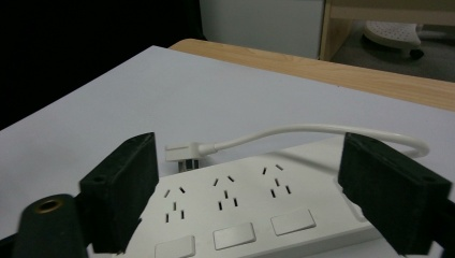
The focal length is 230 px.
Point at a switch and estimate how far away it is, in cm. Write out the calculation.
Pixel: (291, 223)
Edge pixels: (274, 227), (311, 217)
Apparent span = √((311 − 274)² + (227 − 217)²) = 38 px
True span ≈ 2.8 cm
Depth = focal length × true span / apparent span = 230 × 2.8 / 38 = 16.9 cm
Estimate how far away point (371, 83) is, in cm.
33.9
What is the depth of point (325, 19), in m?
1.220
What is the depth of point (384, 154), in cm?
8.1
